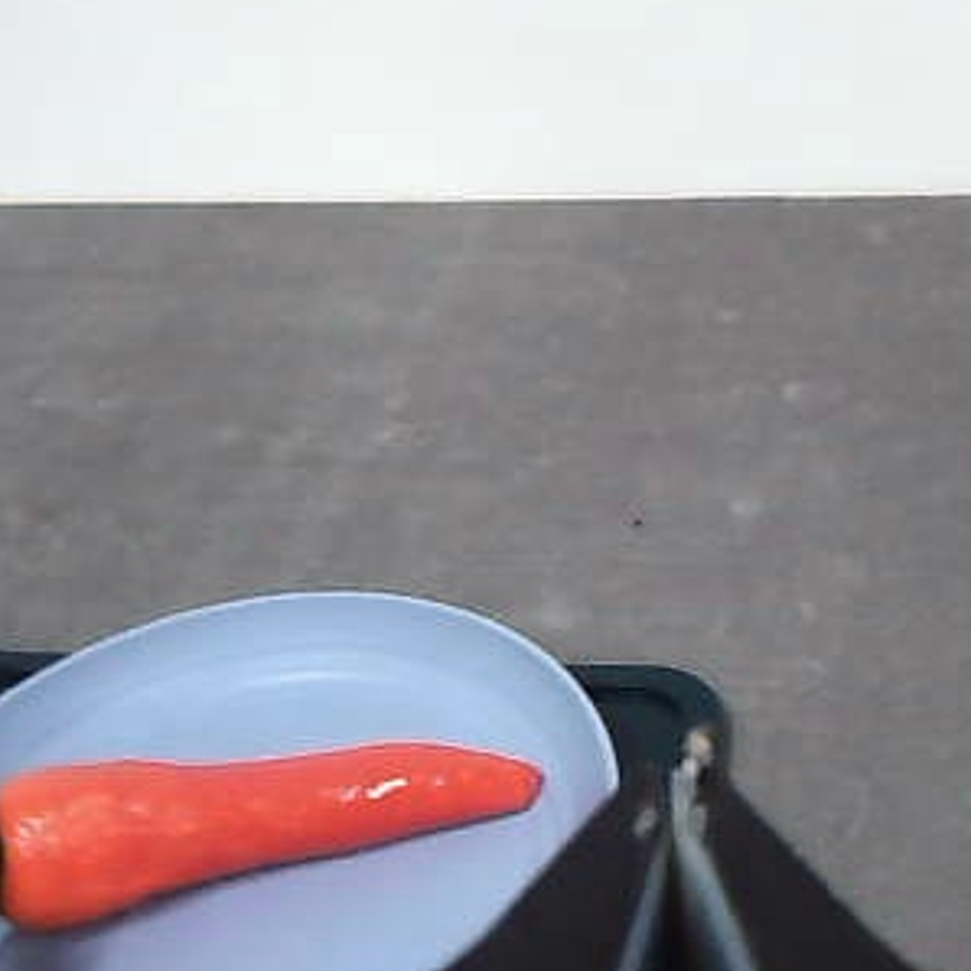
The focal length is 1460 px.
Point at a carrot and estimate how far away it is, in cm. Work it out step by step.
Location: (255, 829)
Opposite edges: (0, 857), (541, 773)
Size in pixels = sqrt((541 - 0)^2 + (857 - 773)^2) = 547 px
Physical size ≈ 13.7 cm
Depth = focal length * physical size / size in pixels = 1460 * 13.7 / 547 = 36.6 cm
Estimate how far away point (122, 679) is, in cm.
44.0
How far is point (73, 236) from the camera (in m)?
0.756
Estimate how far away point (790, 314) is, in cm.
66.2
